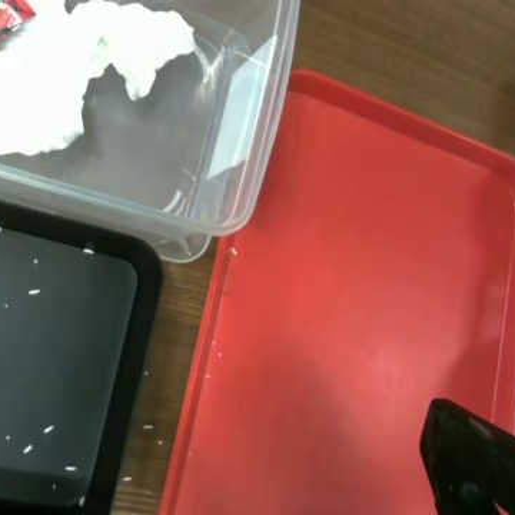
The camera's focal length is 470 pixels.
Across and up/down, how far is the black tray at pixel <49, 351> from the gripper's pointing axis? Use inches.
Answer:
left by 3.9 in, down by 4.5 in
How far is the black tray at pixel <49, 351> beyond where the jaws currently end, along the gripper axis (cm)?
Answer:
around 17.4 cm
